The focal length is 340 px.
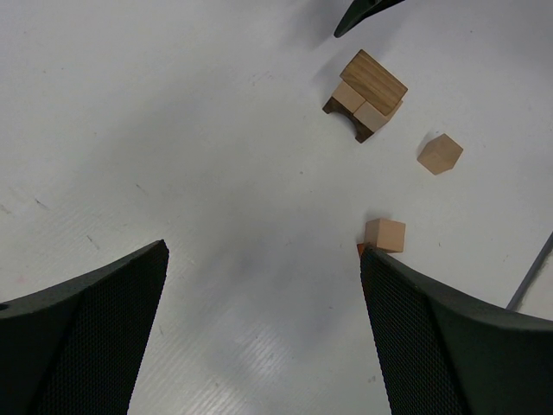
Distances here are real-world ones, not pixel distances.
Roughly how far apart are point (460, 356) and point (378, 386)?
0.316m

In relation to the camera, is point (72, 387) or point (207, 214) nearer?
point (72, 387)

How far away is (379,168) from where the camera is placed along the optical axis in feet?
1.252

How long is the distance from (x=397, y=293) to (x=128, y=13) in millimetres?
387

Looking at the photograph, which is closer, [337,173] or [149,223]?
[149,223]

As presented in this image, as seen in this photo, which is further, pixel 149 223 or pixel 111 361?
pixel 149 223

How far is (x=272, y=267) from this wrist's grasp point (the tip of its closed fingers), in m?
0.191

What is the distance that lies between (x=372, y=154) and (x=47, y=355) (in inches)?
14.22

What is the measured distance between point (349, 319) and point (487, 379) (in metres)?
0.298

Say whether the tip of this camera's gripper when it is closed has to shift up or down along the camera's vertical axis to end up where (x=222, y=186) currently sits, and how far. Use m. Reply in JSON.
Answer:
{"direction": "up", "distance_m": 0.041}

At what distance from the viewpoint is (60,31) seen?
1.084 ft

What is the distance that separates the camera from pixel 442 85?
422 mm

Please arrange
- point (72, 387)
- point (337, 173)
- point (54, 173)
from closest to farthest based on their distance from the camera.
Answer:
point (72, 387)
point (54, 173)
point (337, 173)

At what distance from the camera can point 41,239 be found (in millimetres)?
296

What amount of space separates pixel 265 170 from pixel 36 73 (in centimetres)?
23.7

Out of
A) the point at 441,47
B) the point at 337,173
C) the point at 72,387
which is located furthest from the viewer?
the point at 441,47

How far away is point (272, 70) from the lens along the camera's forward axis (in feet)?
1.226

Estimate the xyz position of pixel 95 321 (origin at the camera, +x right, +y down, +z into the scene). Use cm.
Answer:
(-5.0, 3.1, 9.3)

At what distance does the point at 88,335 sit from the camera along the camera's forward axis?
89mm

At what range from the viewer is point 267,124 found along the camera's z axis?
1.184 feet

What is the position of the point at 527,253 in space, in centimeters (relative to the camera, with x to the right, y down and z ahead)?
(30.7, 5.4, 40.6)

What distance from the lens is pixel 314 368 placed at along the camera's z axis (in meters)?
0.328

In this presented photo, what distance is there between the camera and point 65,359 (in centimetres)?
8.0

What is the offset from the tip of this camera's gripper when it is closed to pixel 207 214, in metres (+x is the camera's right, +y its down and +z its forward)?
(-0.060, -0.013, 0.182)

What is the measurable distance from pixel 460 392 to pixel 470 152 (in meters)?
0.414

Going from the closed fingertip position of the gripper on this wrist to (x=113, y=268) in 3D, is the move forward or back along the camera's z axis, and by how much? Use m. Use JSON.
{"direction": "back", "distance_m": 0.040}

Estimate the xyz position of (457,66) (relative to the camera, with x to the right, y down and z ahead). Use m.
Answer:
(0.236, -0.185, 0.432)
